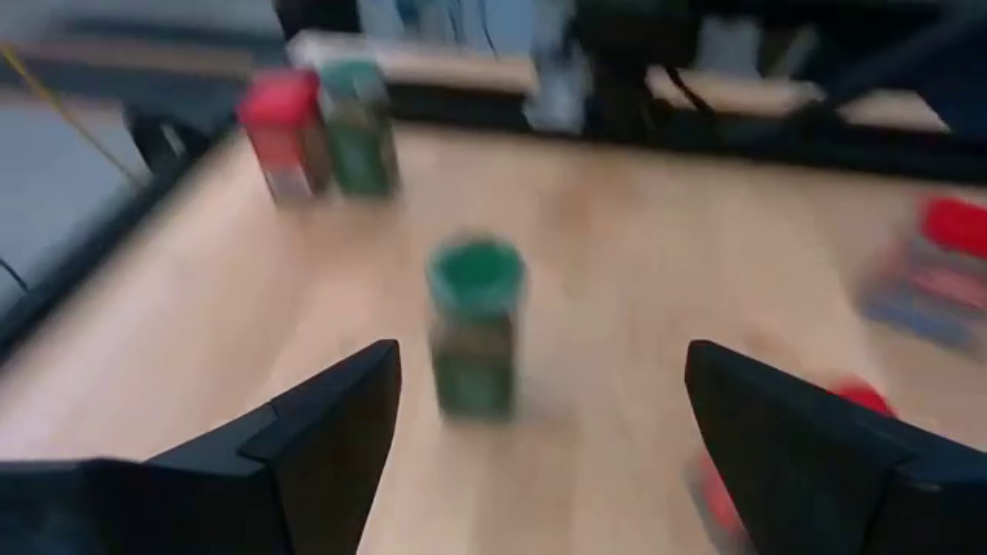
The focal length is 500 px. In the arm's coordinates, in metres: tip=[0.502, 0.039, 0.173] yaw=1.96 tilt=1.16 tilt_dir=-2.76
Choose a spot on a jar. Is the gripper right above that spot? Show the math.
Jar: at (474, 321)
Going straight down, the gripper lands: below the image
Error right in the image ≈ -0.018 m
Error up in the image ≈ 0.080 m
Image right, in the arm's axes = (cos(yaw), sin(yaw)) = (cos(1.96), sin(1.96)) = (-0.379, 0.925)
Image up, in the arm's axes = (-sin(yaw), cos(yaw)) = (-0.925, -0.379)
Move = error right * image right + error up * image up = -0.018 * (-0.379, 0.925) + 0.080 * (-0.925, -0.379) = (-0.067, -0.047) m
Goal = tip + move = (0.502, 0.039) + (-0.067, -0.047) = (0.435, -0.008) m
Distance to move = sqrt((-0.067)^2 + (-0.047)^2) = 0.082 m
Lined up (within 0.02 m)? 0.082 >= 0.02, so no
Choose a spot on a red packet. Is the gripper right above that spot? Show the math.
Red packet: at (287, 136)
Going straight down, the gripper lands: below the image
Error right in the image ≈ -0.163 m
Error up in the image ≈ 0.273 m
Image right, in the arm's axes = (cos(yaw), sin(yaw)) = (cos(1.96), sin(1.96)) = (-0.379, 0.925)
Image up, in the arm's axes = (-sin(yaw), cos(yaw)) = (-0.925, -0.379)
Move = error right * image right + error up * image up = -0.163 * (-0.379, 0.925) + 0.273 * (-0.925, -0.379) = (-0.191, -0.254) m
Goal = tip + move = (0.502, 0.039) + (-0.191, -0.254) = (0.311, -0.215) m
Distance to move = sqrt((-0.191)^2 + (-0.254)^2) = 0.318 m
Lined up (within 0.02 m)? 0.318 >= 0.02, so no
